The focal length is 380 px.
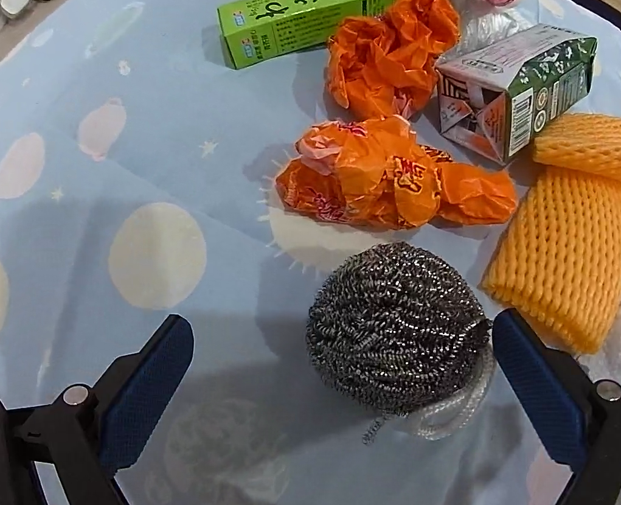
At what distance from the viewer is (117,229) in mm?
162

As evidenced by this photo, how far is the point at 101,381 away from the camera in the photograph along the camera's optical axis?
7.8 centimetres

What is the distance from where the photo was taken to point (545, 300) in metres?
0.132

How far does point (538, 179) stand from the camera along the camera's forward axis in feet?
0.554

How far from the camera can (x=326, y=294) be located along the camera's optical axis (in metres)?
0.116

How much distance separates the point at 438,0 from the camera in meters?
0.139

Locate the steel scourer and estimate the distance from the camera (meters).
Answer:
[396,336], 0.102 meters

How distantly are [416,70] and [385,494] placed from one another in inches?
7.04

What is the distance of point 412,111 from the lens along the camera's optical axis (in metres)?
0.186

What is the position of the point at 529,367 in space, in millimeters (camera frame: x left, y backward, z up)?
(-56, -82, -32)

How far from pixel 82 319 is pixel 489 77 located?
0.707ft

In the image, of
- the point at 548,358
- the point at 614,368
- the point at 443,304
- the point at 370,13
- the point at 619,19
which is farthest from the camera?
the point at 619,19

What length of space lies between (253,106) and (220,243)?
81mm

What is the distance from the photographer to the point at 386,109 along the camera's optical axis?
16.7 cm

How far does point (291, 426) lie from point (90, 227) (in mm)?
130

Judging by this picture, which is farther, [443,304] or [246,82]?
[246,82]

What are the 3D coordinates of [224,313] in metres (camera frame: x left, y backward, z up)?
(0.036, -0.151, -0.025)

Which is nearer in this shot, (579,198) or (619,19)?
(579,198)
